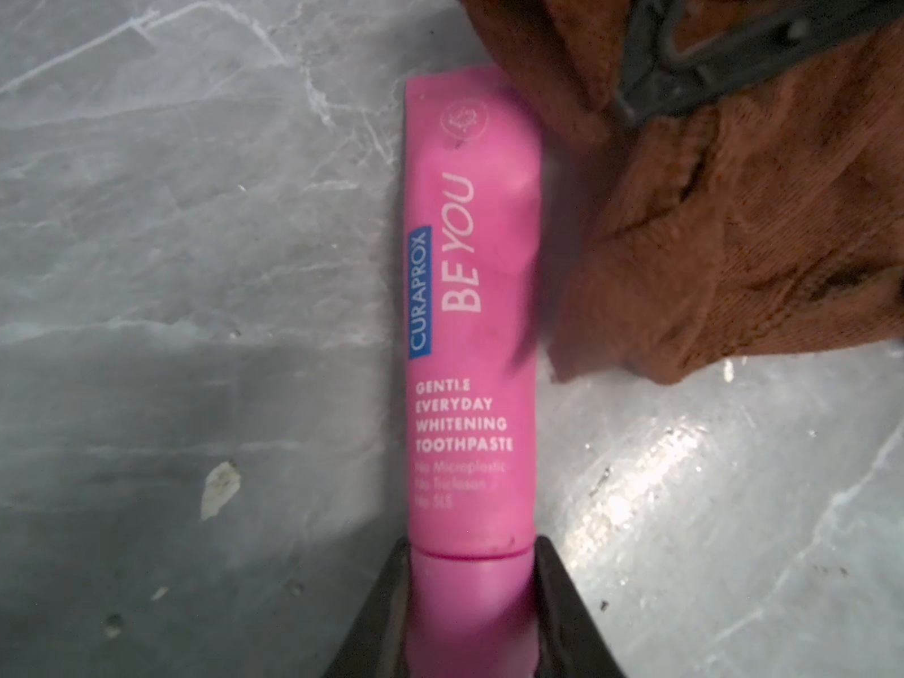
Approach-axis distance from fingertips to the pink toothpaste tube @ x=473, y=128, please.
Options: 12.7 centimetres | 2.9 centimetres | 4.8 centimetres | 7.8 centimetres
4.8 centimetres
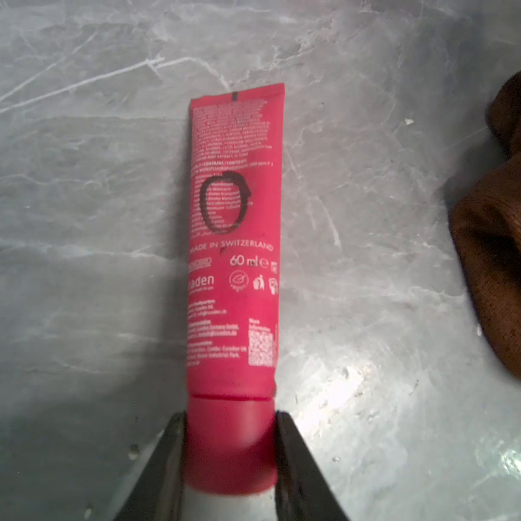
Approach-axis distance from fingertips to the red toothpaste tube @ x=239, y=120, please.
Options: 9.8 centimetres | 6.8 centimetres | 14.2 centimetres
6.8 centimetres
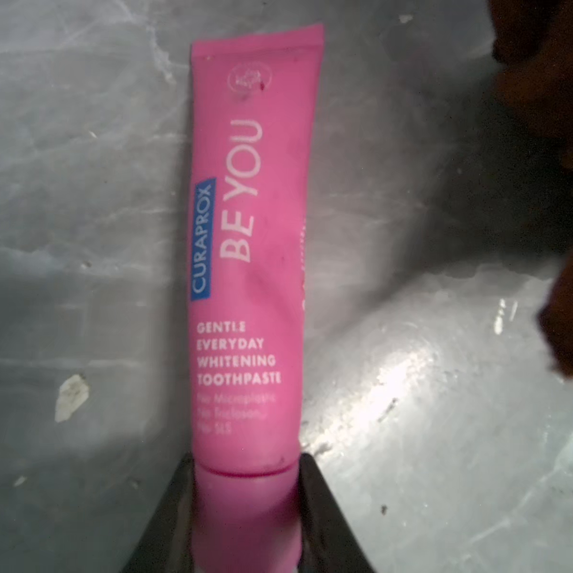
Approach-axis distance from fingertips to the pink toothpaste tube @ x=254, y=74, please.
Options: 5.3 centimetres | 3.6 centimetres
5.3 centimetres
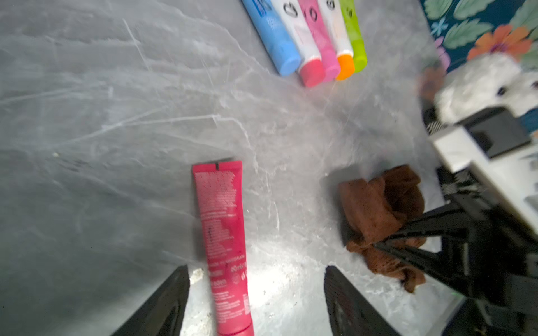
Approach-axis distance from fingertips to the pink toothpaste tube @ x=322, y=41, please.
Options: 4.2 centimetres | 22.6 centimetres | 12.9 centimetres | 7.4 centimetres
22.6 centimetres
